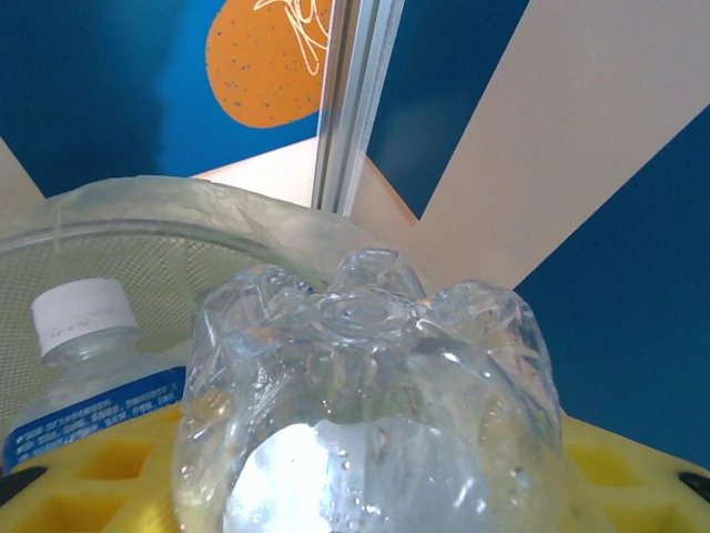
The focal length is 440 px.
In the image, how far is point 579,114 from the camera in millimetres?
251

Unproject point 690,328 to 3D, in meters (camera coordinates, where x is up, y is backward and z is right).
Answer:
(-0.035, -0.243, 0.190)

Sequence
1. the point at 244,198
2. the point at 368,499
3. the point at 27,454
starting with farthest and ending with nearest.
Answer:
the point at 244,198 → the point at 27,454 → the point at 368,499

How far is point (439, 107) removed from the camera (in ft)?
1.14

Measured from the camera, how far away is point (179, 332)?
0.27m

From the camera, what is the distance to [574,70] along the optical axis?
0.798ft

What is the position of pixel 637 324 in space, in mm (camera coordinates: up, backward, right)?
(-36, -270, 178)

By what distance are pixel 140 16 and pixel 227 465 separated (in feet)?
1.01

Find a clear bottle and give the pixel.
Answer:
(361, 389)

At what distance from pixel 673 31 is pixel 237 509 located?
0.838 ft

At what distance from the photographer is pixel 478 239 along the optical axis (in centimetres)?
36.9

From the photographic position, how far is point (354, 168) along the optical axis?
48.3cm

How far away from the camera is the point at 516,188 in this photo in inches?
12.30

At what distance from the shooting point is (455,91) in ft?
1.07

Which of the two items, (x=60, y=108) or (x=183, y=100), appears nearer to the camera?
(x=60, y=108)

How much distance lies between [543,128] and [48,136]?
13.37 inches

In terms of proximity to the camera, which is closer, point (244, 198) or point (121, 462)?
point (121, 462)

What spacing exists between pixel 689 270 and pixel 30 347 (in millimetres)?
345
